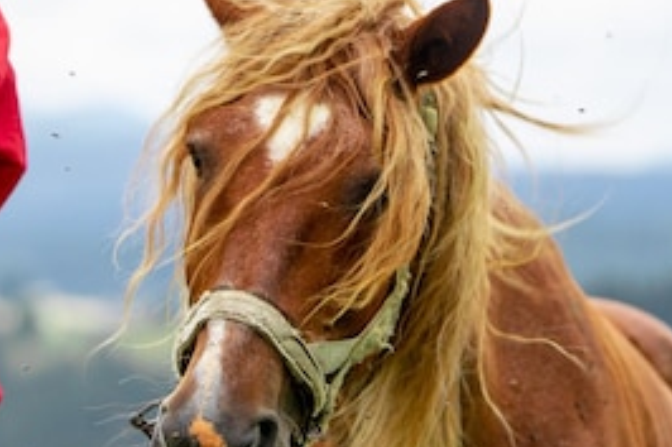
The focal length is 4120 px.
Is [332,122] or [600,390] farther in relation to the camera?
[600,390]

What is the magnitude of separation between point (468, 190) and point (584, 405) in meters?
1.23

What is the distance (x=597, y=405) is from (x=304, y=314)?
218cm

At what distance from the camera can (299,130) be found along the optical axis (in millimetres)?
6948

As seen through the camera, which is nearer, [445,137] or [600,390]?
[445,137]

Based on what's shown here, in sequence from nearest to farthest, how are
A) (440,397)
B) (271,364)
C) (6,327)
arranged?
(271,364), (440,397), (6,327)

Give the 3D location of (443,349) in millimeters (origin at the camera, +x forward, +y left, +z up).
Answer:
(7794, -203, -239)

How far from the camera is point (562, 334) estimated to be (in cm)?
886

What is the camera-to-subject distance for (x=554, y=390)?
8675 millimetres

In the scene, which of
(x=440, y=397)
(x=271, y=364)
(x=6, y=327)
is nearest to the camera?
(x=271, y=364)

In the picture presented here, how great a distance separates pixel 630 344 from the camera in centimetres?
1168

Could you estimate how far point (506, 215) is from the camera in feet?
29.0

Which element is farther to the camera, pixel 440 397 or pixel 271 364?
pixel 440 397

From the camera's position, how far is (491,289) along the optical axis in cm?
865

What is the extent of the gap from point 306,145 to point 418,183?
287mm

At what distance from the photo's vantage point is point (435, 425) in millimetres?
7932

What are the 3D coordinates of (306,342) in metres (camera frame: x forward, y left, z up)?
(6.80, 0.05, -0.20)

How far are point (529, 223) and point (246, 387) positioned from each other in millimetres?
2703

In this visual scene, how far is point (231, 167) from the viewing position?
6.90 meters

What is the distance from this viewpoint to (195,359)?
6.49 m

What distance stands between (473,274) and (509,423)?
740mm

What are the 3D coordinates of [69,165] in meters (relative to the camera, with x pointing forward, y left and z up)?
(8.11, 0.52, 0.11)

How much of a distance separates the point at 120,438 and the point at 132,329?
2.37 feet
